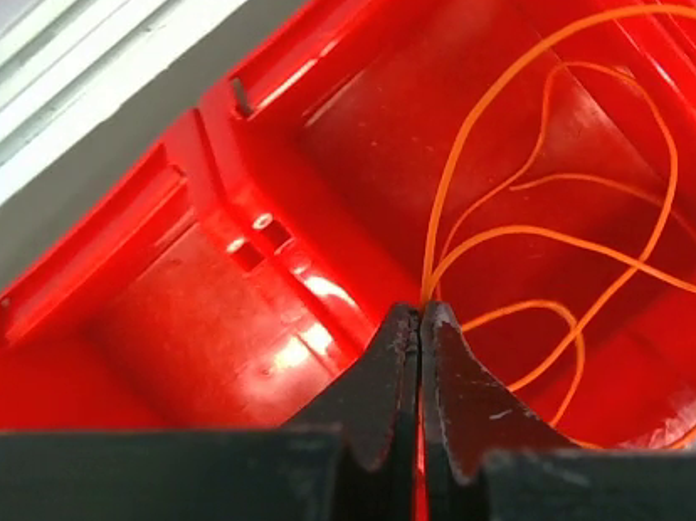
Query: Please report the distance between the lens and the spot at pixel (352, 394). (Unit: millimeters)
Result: 93 mm
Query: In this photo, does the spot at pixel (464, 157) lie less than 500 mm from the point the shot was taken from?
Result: Yes
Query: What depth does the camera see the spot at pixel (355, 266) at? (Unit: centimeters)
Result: 20.4 cm
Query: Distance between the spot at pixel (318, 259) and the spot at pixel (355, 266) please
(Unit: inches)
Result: 0.7 in
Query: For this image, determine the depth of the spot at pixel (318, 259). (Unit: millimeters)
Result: 189 mm
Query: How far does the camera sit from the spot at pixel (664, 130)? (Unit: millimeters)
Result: 189 mm
